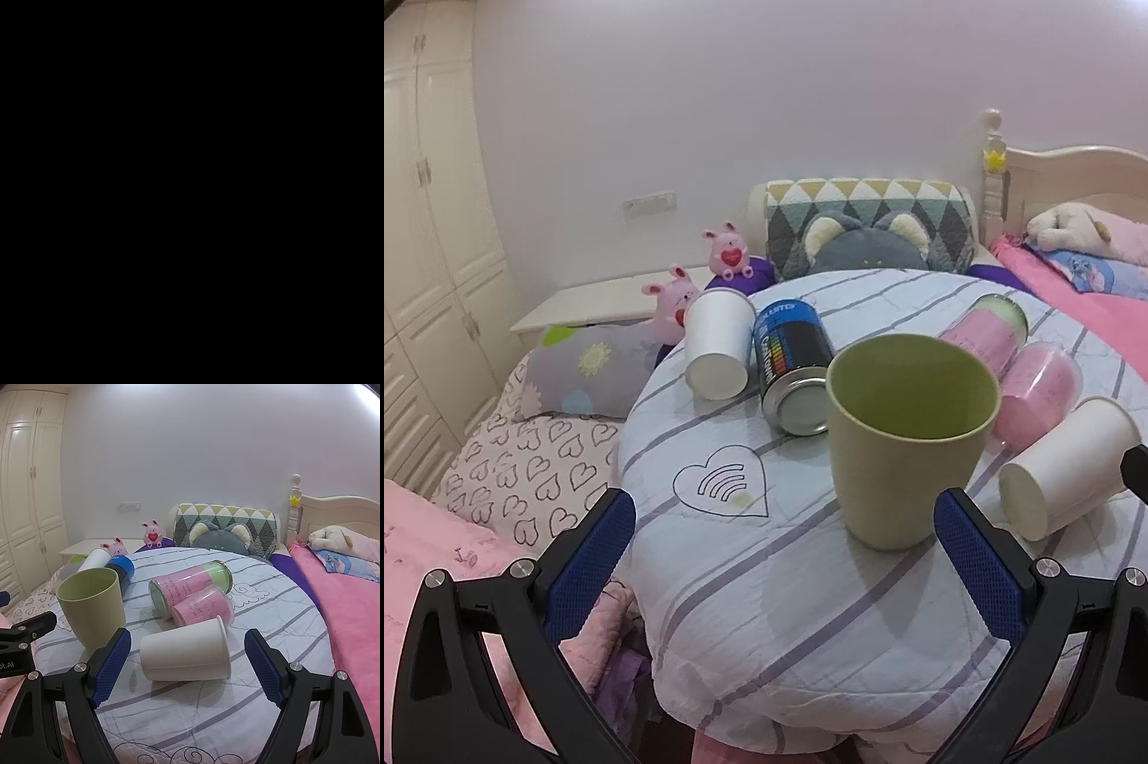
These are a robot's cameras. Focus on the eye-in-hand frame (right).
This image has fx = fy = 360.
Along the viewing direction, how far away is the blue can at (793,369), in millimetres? 238 mm
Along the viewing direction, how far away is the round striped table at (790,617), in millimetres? 158 mm
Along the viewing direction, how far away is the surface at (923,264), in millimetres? 911 mm
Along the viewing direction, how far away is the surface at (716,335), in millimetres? 298 mm
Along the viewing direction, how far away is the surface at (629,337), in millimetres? 1035 mm
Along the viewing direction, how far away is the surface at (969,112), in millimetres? 840 mm
